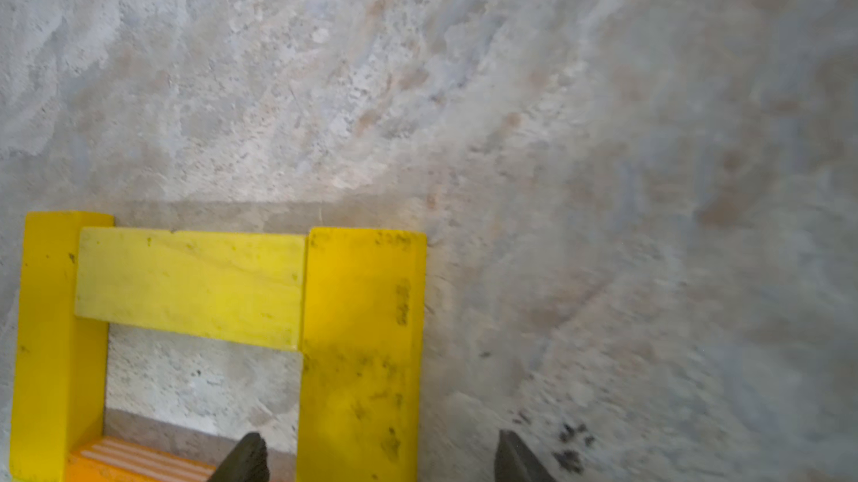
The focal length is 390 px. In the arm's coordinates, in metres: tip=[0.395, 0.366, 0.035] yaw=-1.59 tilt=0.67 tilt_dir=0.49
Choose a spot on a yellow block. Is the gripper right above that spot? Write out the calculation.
Yellow block: at (360, 357)
Going straight down, the gripper lands at: (380, 444)
Gap right in the image ≈ -0.005 m
Gap up in the image ≈ 0.019 m
Image right, in the arm's axes = (cos(yaw), sin(yaw)) = (cos(-1.59), sin(-1.59)) = (-0.019, -1.000)
Image up, in the arm's axes = (-sin(yaw), cos(yaw)) = (1.000, -0.019)
Move = gap right × image right + gap up × image up = -0.005 × (-0.019, -1.000) + 0.019 × (1.000, -0.019) = (0.019, 0.005) m
New position = tip + move = (0.395, 0.366) + (0.019, 0.005) = (0.414, 0.371) m
Length of the move = √(0.019² + 0.005²) = 0.01965 m
Lined up (within 0.02 m)? 0.01965 < 0.02, so yes
